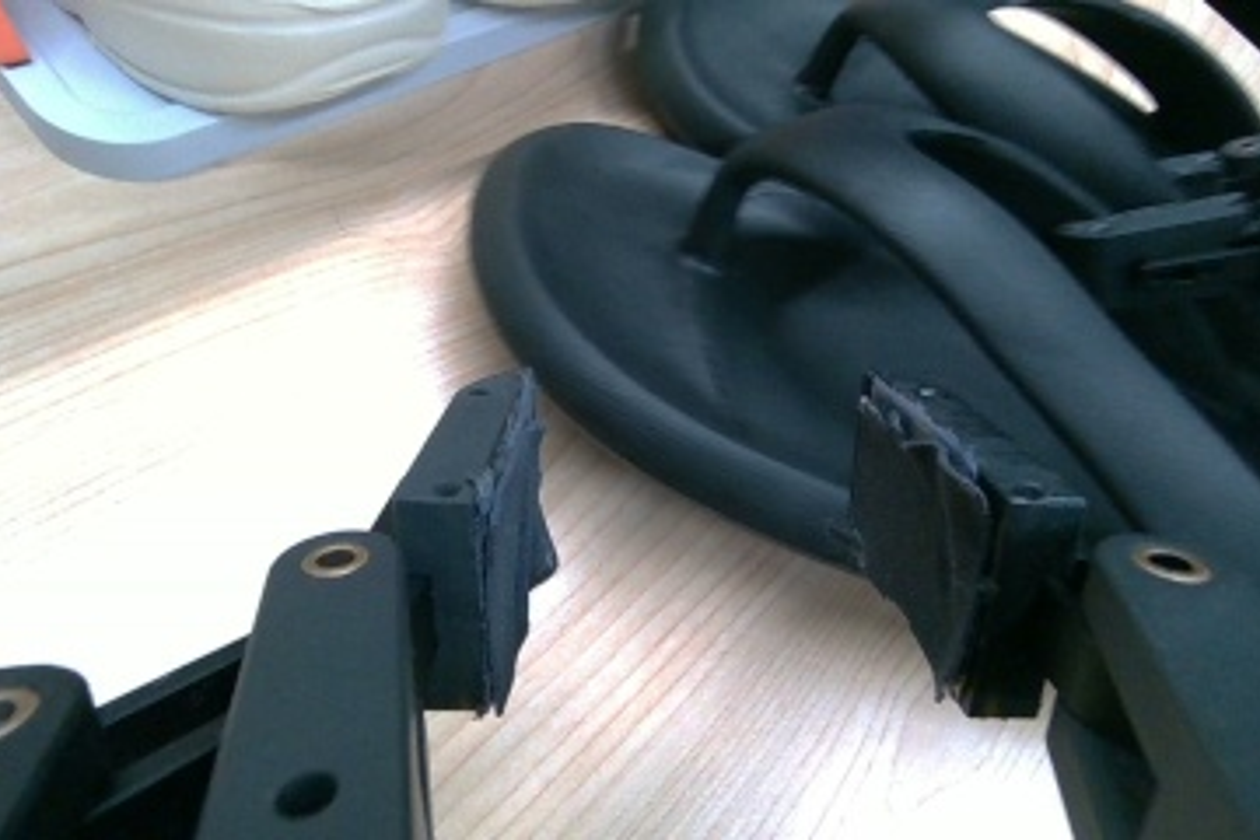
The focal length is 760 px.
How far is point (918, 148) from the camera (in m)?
0.184
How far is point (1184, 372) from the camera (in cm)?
20.4
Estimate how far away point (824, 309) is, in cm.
20.0
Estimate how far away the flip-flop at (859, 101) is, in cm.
23.1
